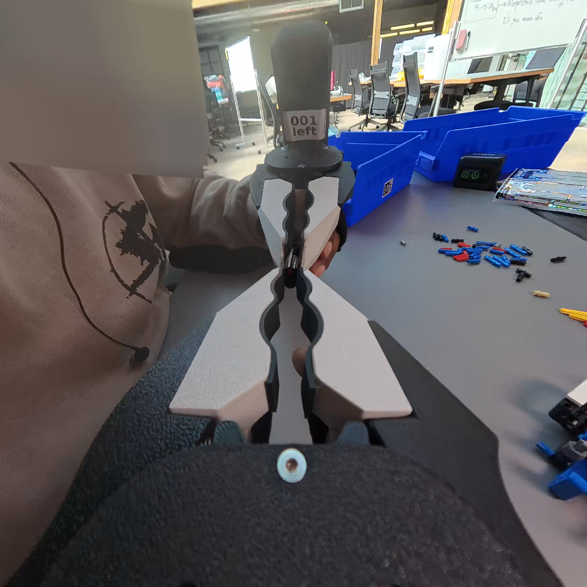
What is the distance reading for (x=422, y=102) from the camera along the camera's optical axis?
3204 mm

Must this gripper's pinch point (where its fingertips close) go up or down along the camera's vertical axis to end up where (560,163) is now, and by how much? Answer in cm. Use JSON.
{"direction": "up", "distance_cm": 129.9}

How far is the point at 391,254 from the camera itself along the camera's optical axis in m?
0.367

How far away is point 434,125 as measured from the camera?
660mm

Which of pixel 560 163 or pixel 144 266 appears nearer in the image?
pixel 144 266

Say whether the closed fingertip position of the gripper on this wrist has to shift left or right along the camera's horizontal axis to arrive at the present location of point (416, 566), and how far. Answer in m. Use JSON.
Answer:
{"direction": "right", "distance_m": 0.019}

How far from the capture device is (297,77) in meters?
0.192

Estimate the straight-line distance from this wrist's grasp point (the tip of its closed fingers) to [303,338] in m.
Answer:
0.128

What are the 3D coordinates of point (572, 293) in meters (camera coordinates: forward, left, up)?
(0.269, -0.304, 0.001)

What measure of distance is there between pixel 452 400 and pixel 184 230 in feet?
1.318

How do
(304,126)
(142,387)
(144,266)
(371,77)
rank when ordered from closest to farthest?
(142,387) → (304,126) → (144,266) → (371,77)

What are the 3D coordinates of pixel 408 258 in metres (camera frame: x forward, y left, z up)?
(0.354, -0.165, 0.050)

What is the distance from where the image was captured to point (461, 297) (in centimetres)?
28.3

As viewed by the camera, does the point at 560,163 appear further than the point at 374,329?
Yes

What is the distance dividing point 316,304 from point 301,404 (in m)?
0.134

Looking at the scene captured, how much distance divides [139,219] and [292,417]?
270 mm

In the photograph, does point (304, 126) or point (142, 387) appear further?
point (304, 126)

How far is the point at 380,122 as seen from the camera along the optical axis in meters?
4.506

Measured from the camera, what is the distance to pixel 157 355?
0.263 metres

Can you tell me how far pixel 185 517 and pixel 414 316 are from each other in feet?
0.894

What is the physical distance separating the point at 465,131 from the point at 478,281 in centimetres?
38.4

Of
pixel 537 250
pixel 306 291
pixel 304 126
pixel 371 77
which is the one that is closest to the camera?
pixel 306 291

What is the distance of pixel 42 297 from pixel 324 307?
0.698 feet

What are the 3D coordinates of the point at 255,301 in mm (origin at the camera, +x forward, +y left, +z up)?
(104, 16, -4)

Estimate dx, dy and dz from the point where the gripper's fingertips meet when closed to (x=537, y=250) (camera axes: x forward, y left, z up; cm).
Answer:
(18.0, -32.9, 4.4)

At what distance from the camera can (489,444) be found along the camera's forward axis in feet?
0.549

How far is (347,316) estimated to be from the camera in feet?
0.314
